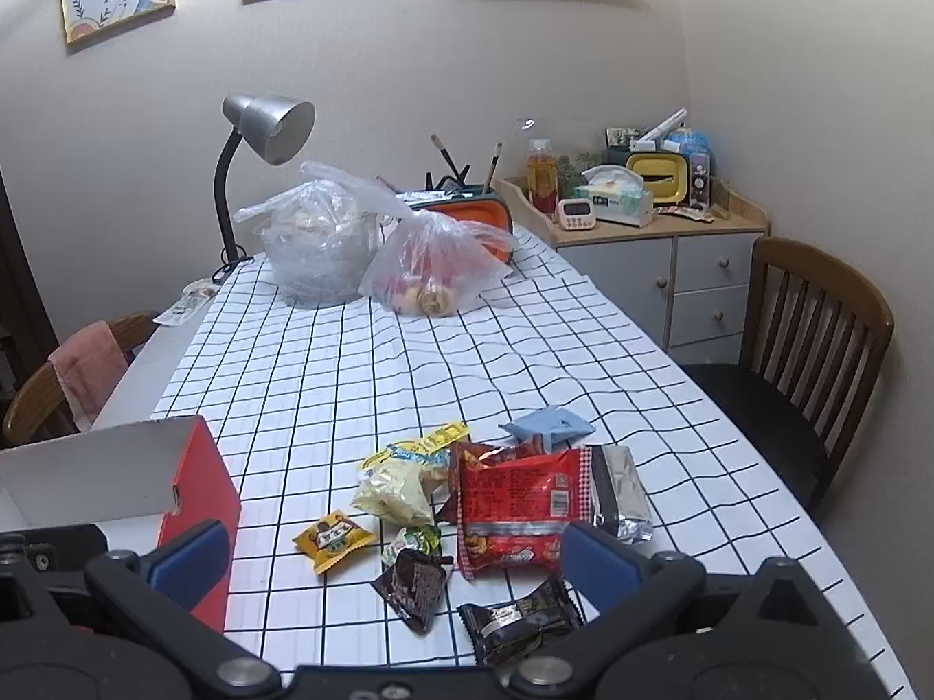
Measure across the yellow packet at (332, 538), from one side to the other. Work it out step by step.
True span ≈ 3.8 cm
Edges: (321, 519), (345, 558)
Span in pixels = √((345 - 321)² + (558 - 519)²) = 46 px
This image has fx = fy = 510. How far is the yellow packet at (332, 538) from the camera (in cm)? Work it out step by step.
Distance from the camera = focal length × true span / span in pixels = 510 × 3.8 / 46 = 42.1 cm
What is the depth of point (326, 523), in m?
0.41
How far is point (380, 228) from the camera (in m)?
0.88
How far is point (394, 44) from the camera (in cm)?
96.3
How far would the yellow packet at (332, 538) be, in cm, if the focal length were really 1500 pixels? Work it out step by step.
Distance from the camera = focal length × true span / span in pixels = 1500 × 3.8 / 46 = 123.9 cm
